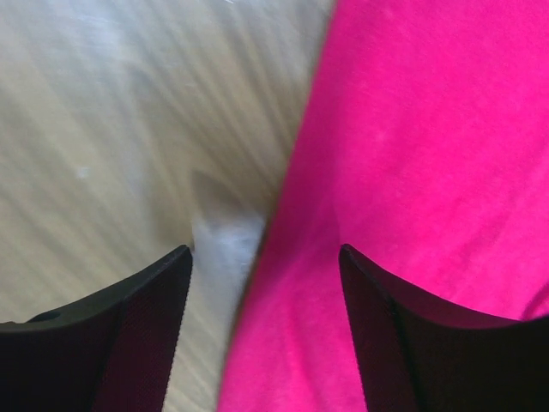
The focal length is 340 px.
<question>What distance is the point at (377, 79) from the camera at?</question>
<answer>0.125m</answer>
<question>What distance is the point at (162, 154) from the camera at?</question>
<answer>0.135m</answer>
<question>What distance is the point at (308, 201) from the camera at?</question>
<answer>0.147m</answer>
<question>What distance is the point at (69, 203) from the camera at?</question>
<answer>0.141m</answer>
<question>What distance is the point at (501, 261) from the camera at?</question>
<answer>0.169m</answer>
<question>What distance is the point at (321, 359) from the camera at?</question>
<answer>0.189m</answer>
